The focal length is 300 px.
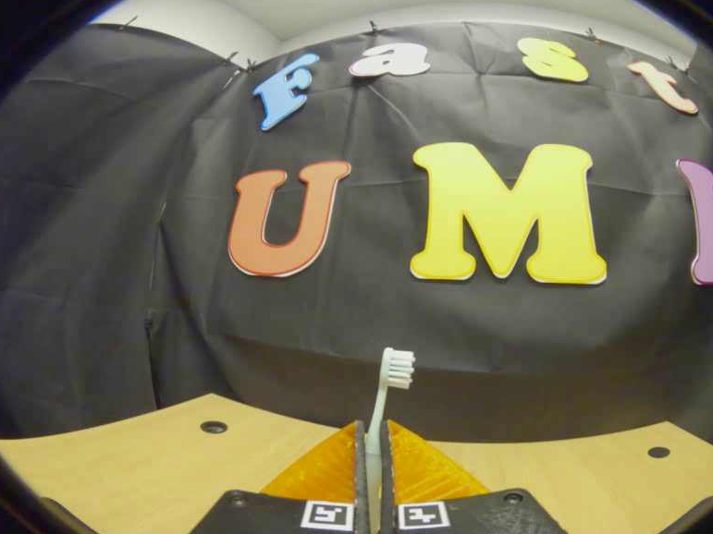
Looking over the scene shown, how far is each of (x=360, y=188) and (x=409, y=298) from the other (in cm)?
28.4

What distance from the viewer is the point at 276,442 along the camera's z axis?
0.45m

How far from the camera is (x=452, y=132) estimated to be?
0.56m

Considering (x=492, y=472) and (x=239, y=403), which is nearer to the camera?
(x=492, y=472)

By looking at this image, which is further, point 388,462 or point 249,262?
point 249,262

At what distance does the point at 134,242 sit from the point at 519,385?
1.04 meters

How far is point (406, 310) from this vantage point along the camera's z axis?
0.53 m

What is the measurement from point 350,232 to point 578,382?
22.22 inches

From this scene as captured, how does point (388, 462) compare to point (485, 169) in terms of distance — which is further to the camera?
point (485, 169)

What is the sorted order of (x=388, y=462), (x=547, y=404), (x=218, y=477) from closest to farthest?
(x=388, y=462) → (x=218, y=477) → (x=547, y=404)

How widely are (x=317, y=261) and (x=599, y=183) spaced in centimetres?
61.6

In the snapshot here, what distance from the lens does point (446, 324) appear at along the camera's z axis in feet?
1.63

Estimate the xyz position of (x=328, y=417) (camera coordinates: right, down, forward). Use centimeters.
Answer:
(-6.4, 35.4, 54.9)

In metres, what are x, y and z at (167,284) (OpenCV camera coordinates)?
(-0.545, 0.042, 0.734)

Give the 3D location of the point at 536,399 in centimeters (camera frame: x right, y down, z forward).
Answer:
(32.8, 27.0, 42.0)

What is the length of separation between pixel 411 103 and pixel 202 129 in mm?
720

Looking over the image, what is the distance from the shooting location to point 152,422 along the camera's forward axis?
0.42 metres

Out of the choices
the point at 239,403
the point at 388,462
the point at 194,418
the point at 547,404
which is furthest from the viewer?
the point at 239,403

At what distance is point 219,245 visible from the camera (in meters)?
0.72

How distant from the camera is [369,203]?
60.1cm

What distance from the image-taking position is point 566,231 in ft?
1.45

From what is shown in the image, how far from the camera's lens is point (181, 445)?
1.202ft

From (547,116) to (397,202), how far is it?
0.43 meters
